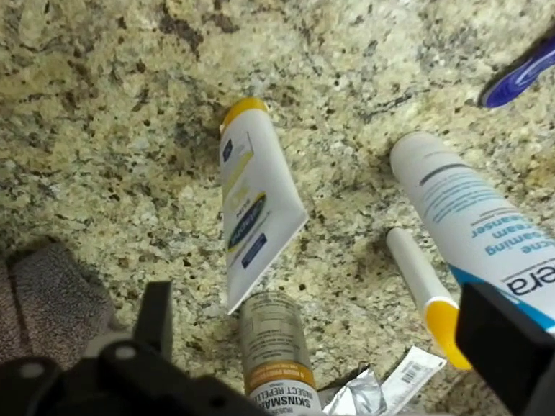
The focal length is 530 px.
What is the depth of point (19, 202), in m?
0.381
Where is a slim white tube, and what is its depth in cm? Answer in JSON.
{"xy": [422, 281], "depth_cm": 34.8}
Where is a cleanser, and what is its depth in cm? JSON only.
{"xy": [507, 236], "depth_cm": 25.5}
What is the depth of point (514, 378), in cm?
13.2
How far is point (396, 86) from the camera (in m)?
0.343
